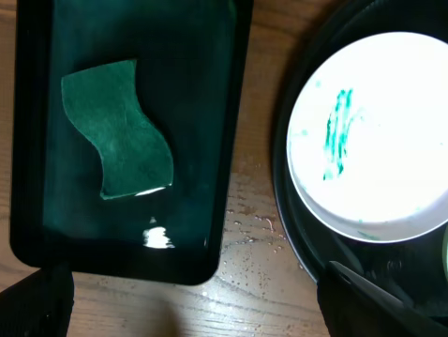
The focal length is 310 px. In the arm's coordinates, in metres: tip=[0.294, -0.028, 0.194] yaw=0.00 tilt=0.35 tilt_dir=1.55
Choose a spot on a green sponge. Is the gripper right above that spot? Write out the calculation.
Green sponge: at (103, 111)
Spot straight below the gripper: (193, 180)
Offset right in the image ≈ -0.079 m
Offset up in the image ≈ 0.065 m
Image right, in the arm's axes = (cos(yaw), sin(yaw)) = (cos(0.00), sin(0.00)) = (1.000, 0.000)
Image up, in the arm's axes = (-sin(yaw), cos(yaw)) = (0.000, 1.000)
Move = offset right × image right + offset up × image up = -0.079 × (1.000, 0.000) + 0.065 × (0.000, 1.000) = (-0.079, 0.065) m
New position = tip + move = (0.294, -0.028) + (-0.079, 0.065) = (0.215, 0.037) m
Length of the move = √((-0.079)² + 0.065²) = 0.102 m
Lined up (within 0.02 m)? 0.102 ≥ 0.02, so no
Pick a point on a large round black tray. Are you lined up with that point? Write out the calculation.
Large round black tray: at (403, 268)
Spot straight below the gripper: (193, 180)
Offset right in the image ≈ 0.212 m
Offset up in the image ≈ -0.087 m
Image right, in the arm's axes = (cos(yaw), sin(yaw)) = (cos(0.00), sin(0.00)) = (1.000, 0.000)
Image up, in the arm's axes = (-sin(yaw), cos(yaw)) = (0.000, 1.000)
Move = offset right × image right + offset up × image up = 0.212 × (1.000, 0.000) + (-0.087) × (0.000, 1.000) = (0.212, -0.087) m
New position = tip + move = (0.294, -0.028) + (0.212, -0.087) = (0.506, -0.115) m
Length of the move = √(0.212² + (-0.087)²) = 0.229 m
Lined up (within 0.02 m)? 0.229 ≥ 0.02, so no
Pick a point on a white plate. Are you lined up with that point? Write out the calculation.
White plate: at (388, 164)
Spot straight below the gripper: (193, 180)
Offset right in the image ≈ 0.186 m
Offset up in the image ≈ 0.018 m
Image right, in the arm's axes = (cos(yaw), sin(yaw)) = (cos(0.00), sin(0.00)) = (1.000, 0.000)
Image up, in the arm's axes = (-sin(yaw), cos(yaw)) = (0.000, 1.000)
Move = offset right × image right + offset up × image up = 0.186 × (1.000, 0.000) + 0.018 × (0.000, 1.000) = (0.186, 0.018) m
New position = tip + move = (0.294, -0.028) + (0.186, 0.018) = (0.480, -0.010) m
Length of the move = √(0.186² + 0.018²) = 0.187 m
Lined up (within 0.02 m)? 0.187 ≥ 0.02, so no
